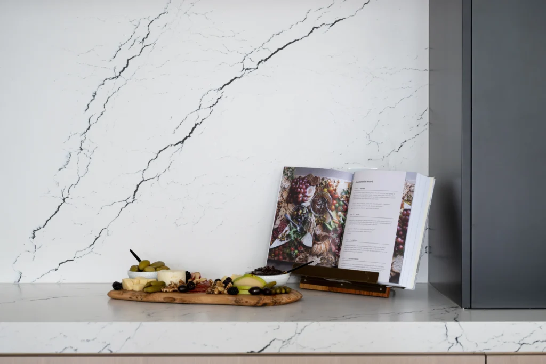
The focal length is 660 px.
1. Measure the open cookbook at (x=353, y=221) for me, longest side. I need it in m.
Probably 0.4 metres.
2. For this image, determine the depth of the open cookbook at (x=353, y=221). I need it in m.
Approximately 1.7 metres.
